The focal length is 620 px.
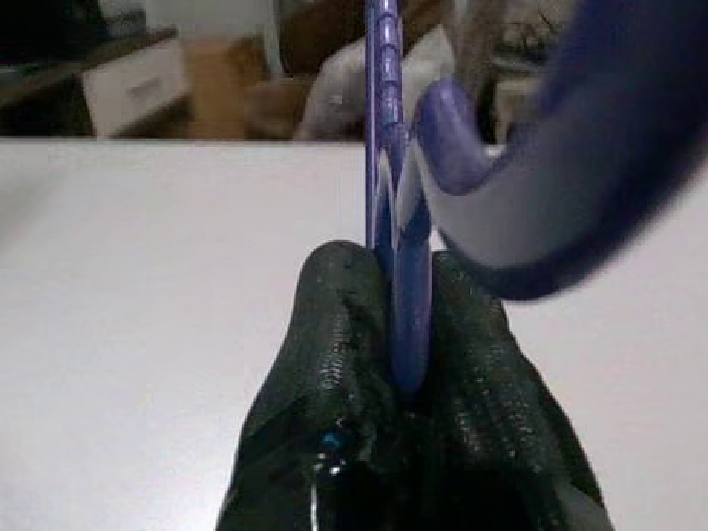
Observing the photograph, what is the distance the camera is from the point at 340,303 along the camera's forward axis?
73 mm

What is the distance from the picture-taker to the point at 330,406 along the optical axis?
6.1cm

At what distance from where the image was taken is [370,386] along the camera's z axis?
64 millimetres

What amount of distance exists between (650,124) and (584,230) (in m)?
0.010

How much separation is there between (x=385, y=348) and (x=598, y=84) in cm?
3.5

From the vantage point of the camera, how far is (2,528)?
0.905 ft

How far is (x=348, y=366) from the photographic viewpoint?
0.065 m

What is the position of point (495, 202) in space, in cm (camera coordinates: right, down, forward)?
(1.4, -0.6, 6.0)

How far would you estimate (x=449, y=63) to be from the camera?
1.283 m

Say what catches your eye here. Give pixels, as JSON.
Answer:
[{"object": "thin glossy purple hanger", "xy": [391, 153]}]

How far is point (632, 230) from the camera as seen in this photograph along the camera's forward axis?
2.25 inches

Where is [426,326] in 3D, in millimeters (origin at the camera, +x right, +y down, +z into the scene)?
(8, 7, 70)

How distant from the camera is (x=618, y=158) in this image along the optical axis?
5.4 centimetres
